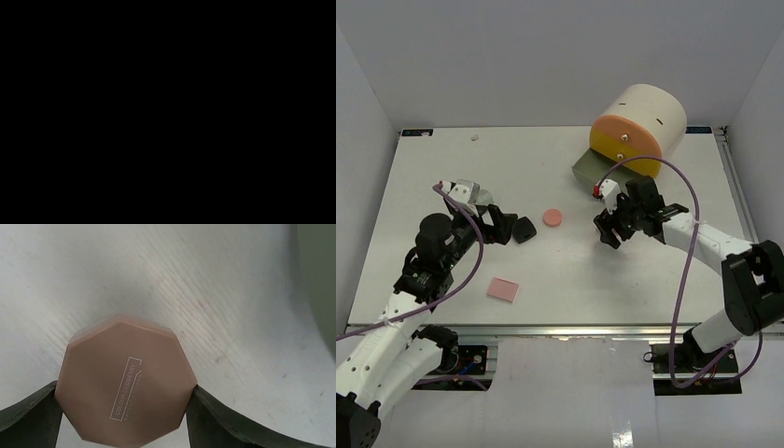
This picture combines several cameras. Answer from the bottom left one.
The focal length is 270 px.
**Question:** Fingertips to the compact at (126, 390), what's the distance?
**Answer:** 2 cm

